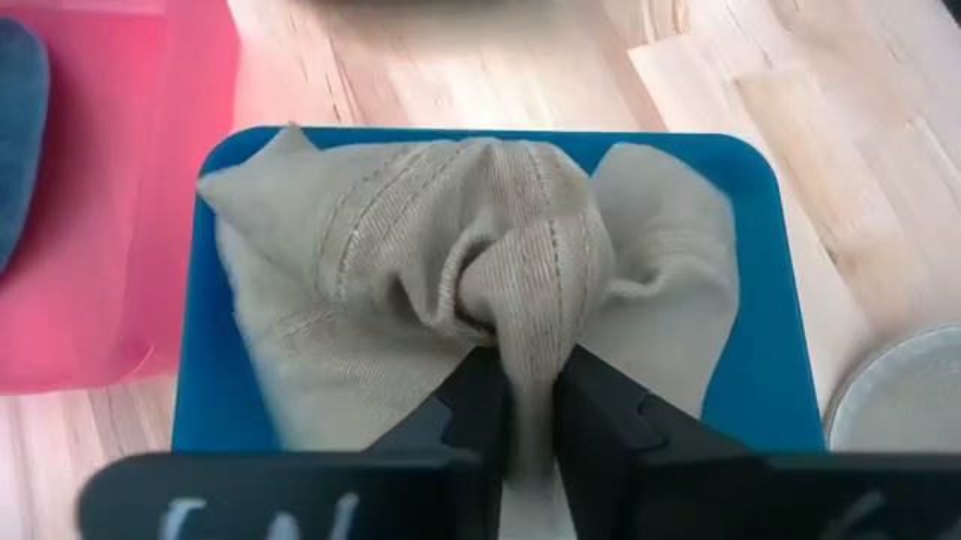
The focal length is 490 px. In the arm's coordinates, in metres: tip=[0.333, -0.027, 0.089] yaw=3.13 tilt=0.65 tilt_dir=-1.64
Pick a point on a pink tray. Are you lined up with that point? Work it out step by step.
Pink tray: pixel (141, 51)
Where the gripper would land if it went straight down: (529, 359)
Gap right in the image ≈ -0.167 m
Gap up in the image ≈ 0.153 m
Image right, in the arm's axes = (cos(yaw), sin(yaw)) = (cos(3.13), sin(3.13)) = (-1.000, 0.012)
Image up, in the arm's axes = (-sin(yaw), cos(yaw)) = (-0.012, -1.000)
Move = gap right × image right + gap up × image up = -0.167 × (-1.000, 0.012) + 0.153 × (-0.012, -1.000) = (0.165, -0.155) m
Goal = tip + move = (0.333, -0.027) + (0.165, -0.155) = (0.498, -0.182) m
Length of the move = √(0.165² + (-0.155)²) = 0.226 m
Lined up (within 0.02 m)? 0.226 ≥ 0.02, so no
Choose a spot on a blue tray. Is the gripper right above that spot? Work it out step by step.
Blue tray: pixel (762, 405)
Where the gripper would land if it went straight down: (529, 359)
Gap right in the image ≈ 0.084 m
Gap up in the image ≈ -0.008 m
Image right, in the arm's axes = (cos(yaw), sin(yaw)) = (cos(3.13), sin(3.13)) = (-1.000, 0.012)
Image up, in the arm's axes = (-sin(yaw), cos(yaw)) = (-0.012, -1.000)
Move = gap right × image right + gap up × image up = 0.084 × (-1.000, 0.012) + (-0.008) × (-0.012, -1.000) = (-0.084, 0.009) m
Goal = tip + move = (0.333, -0.027) + (-0.084, 0.009) = (0.249, -0.018) m
Length of the move = √((-0.084)² + 0.009²) = 0.084 m
Lined up (within 0.02 m)? 0.084 ≥ 0.02, so no
